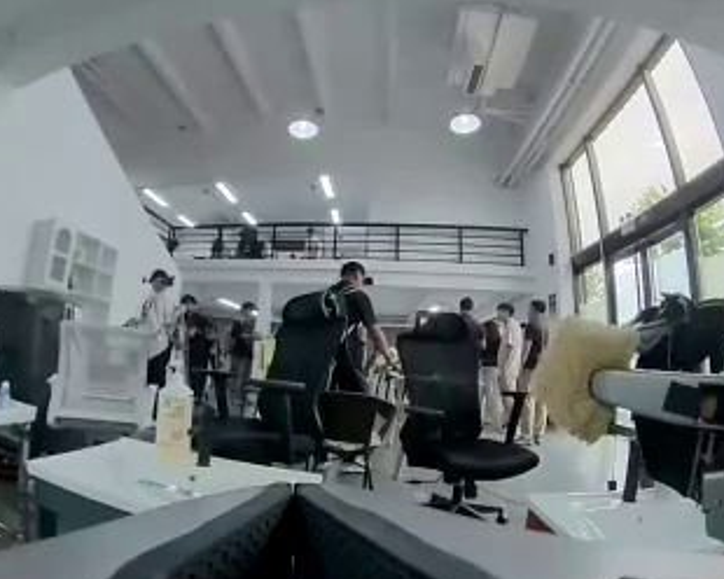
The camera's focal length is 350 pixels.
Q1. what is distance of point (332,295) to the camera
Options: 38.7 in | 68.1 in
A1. 68.1 in

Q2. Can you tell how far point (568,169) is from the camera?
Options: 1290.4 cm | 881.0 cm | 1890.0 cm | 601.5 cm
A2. 601.5 cm

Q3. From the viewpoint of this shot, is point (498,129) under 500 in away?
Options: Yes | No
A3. Yes

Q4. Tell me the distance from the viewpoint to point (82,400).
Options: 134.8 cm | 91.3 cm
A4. 134.8 cm

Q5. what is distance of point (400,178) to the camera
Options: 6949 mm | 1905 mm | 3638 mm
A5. 6949 mm

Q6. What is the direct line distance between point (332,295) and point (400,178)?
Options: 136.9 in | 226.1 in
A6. 226.1 in

